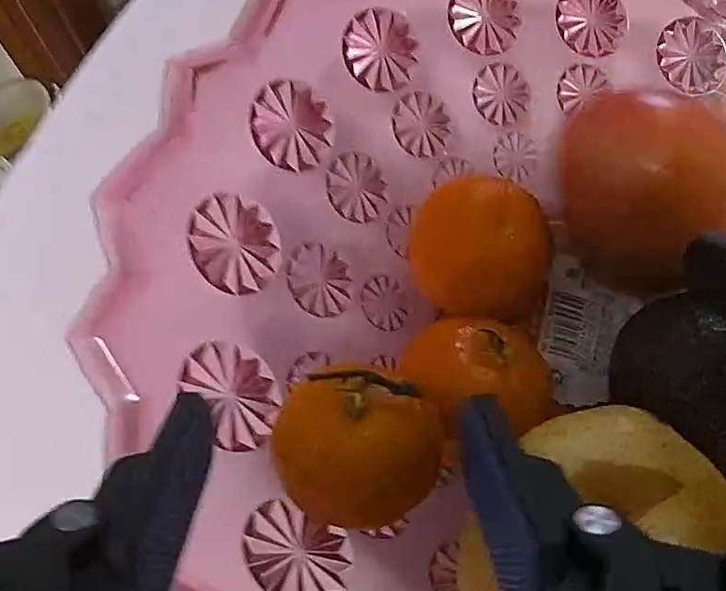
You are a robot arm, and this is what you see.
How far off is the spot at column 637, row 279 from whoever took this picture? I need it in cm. 16.3 centimetres
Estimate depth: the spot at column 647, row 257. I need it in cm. 15.3 centimetres
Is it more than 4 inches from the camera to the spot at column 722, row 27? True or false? true
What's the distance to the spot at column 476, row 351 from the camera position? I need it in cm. 14.3 centimetres
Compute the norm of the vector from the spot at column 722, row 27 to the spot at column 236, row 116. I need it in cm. 18.4 centimetres
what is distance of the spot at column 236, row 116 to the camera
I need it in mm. 158 millimetres
